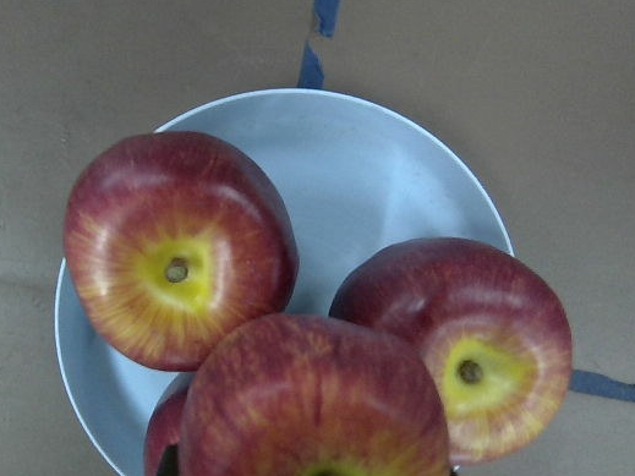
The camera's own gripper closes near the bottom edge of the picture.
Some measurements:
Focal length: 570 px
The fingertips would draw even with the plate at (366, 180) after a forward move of eight centimetres.
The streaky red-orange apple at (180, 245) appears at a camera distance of seventeen centimetres.
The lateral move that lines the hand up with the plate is three centimetres to the right.
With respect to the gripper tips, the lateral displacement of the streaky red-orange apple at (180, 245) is three centimetres to the left.
